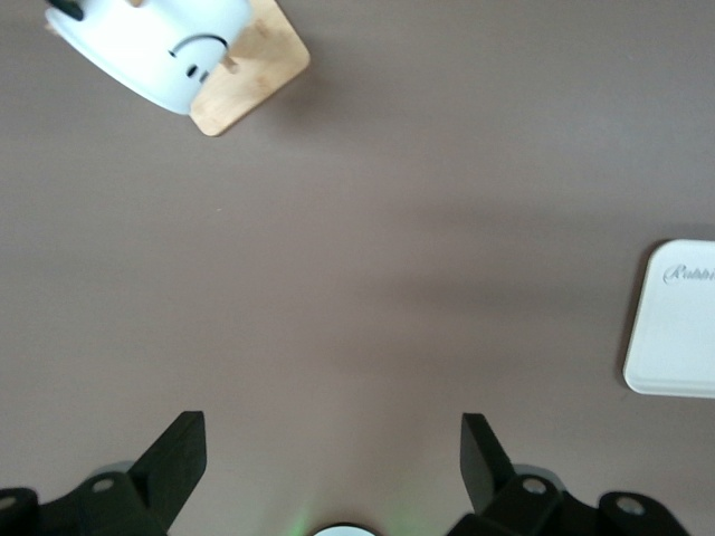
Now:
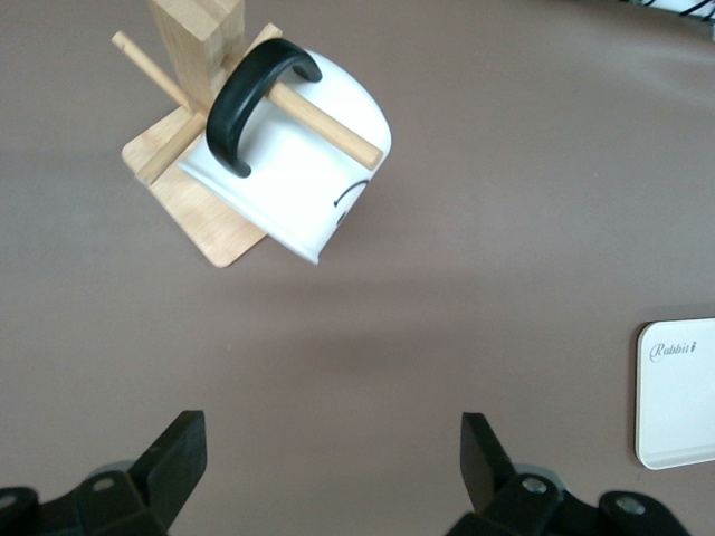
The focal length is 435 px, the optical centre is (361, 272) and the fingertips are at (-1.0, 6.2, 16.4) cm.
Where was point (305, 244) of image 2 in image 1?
[153, 93]
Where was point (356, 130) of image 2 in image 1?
out of view
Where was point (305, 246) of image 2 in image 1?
[154, 96]
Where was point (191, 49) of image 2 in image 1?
out of view
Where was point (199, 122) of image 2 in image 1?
out of view
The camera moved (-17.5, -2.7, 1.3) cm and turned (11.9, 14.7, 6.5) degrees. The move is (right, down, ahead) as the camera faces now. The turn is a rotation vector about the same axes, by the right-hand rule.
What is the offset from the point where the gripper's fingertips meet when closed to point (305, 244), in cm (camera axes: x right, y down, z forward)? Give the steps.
Match in image 1: (153, 93)
Lens distortion: small
Without the rotation = (153, 93) rotated by (-11.9, -14.7, -6.5) degrees = (-5, 203)
Disparity in x = -5 − 305 = -310 px
Pixels from centre = -5 − 361 = -366 px
Depth = (focal length × move right − pixels from centre × move ahead) ÷ disparity = (435 × (-17.5) − (-366) × 1.3) ÷ (-310) = (-7612.5 − (-475.8)) ÷ (-310) = -7136.7 ÷ (-310) = 23.0 cm
Right of the camera = (x − centre x) × depth ÷ focal length = (305 − 361) × 23.0 ÷ 435 = -3.0 cm
Down from the camera = (y − centre y) × depth ÷ focal length = (244 − 272) × 23.0 ÷ 435 = -1.5 cm
From the fingertips = (right, down, depth) − fingertips = (-3.0, -1.5, 23.0) − (-1.0, 6.2, 16.4) = (-2.0, -7.7, 6.6) cm
Between the fingers? no
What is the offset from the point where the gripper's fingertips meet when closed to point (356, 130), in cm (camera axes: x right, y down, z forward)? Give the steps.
Match in image 1: out of view, so can't triangulate
Estimated depth ≈ 21.4 cm
Right of the camera = (x − centre x) × depth ÷ focal length = (356 − 361) × 21.4 ÷ 435 = -0.2 cm
Down from the camera = (y − centre y) × depth ÷ focal length = (130 − 272) × 21.4 ÷ 435 = -7.0 cm
From the fingertips = (right, down, depth) − fingertips = (-0.2, -7.0, 21.4) − (-1.0, 6.2, 16.4) = (0.8, -13.2, 5.0) cm
Between the fingers? no
